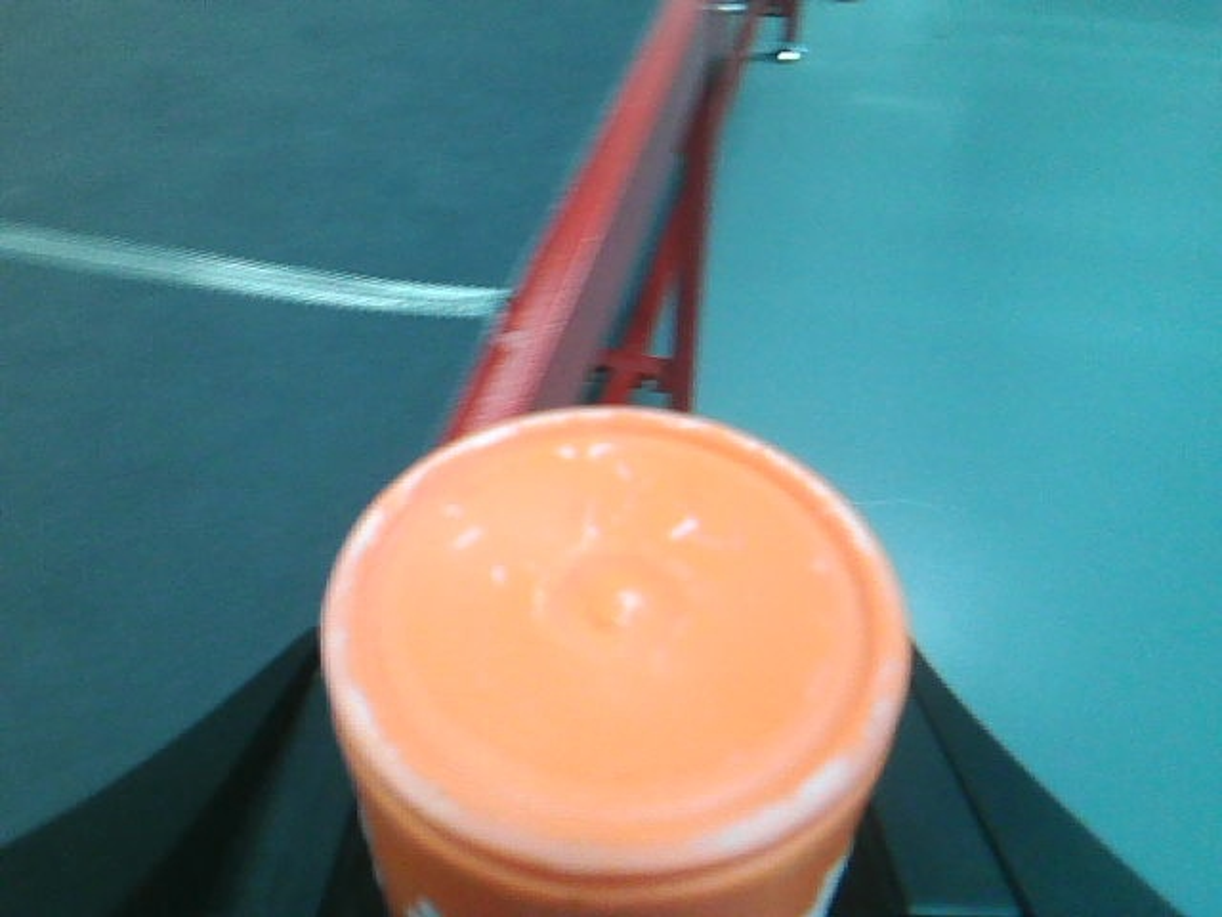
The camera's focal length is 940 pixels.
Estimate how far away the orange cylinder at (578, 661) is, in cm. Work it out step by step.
Physical span ≈ 5.2 cm
Edge pixels: (323, 661), (909, 661)
Apparent span = 909 - 323 = 586 px
Distance from the camera = focal length * physical span / apparent span = 940 * 5.2 / 586 = 8.3 cm
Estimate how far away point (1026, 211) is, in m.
2.261
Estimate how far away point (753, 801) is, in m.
0.073
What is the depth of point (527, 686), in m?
0.080
